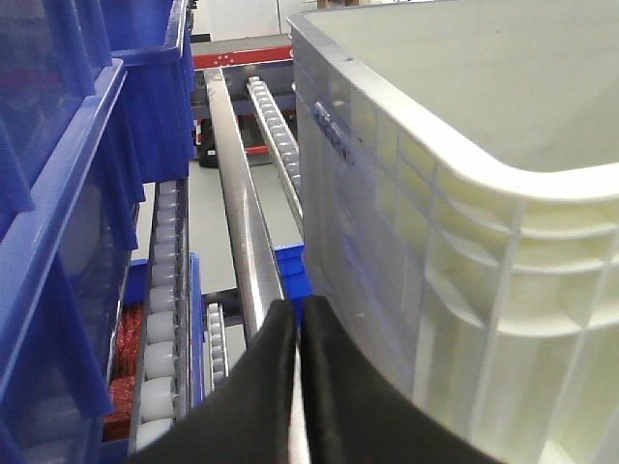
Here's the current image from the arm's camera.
(1) Please determine whether the surface at [582, 246] is closer to the camera than the rail @ [243, 222].
Solution: Yes
(2) nearer the camera? the surface at [139, 75] or the surface at [309, 204]
Use a full sentence.
Solution: Of the surface at [139, 75] and the surface at [309, 204], nearest the camera position is the surface at [309, 204].
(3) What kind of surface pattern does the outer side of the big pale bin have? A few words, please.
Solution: Raised vertical ribs
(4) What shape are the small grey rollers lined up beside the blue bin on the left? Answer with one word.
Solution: Cylindrical
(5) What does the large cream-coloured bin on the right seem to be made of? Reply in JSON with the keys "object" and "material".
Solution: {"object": "cream-coloured bin", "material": "plastic"}
(6) From where this photo was taken, how far away is the surface at [492, 431]? Use a full sentence.
Solution: The camera's distance to the surface at [492, 431] comes out to 20.3 cm.
